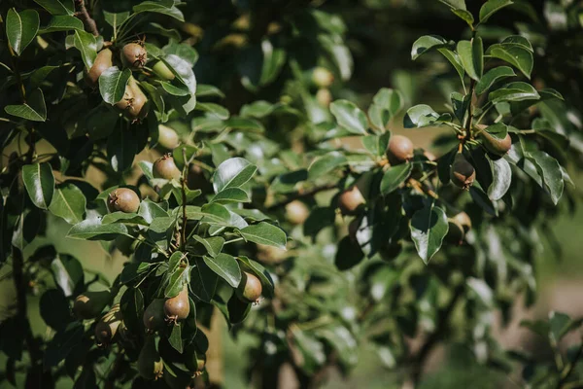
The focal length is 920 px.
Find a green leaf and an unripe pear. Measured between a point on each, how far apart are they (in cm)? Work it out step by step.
Green leaf: at (96, 230), depth ≈ 86.2 cm
Unripe pear: at (108, 327), depth ≈ 90.0 cm
Gap across the image ≈ 9.6 cm
Depth gap = 90.0 - 86.2 = 3.8 cm
Distance = sqrt(gap across the image^2 + depth gap^2) = sqrt(9.6^2 + 3.8^2) = 10.3 cm
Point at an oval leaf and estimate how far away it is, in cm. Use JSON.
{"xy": [428, 230], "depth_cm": 93.4}
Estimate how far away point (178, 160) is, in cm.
95.4
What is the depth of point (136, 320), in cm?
88.1
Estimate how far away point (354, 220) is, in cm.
101.4
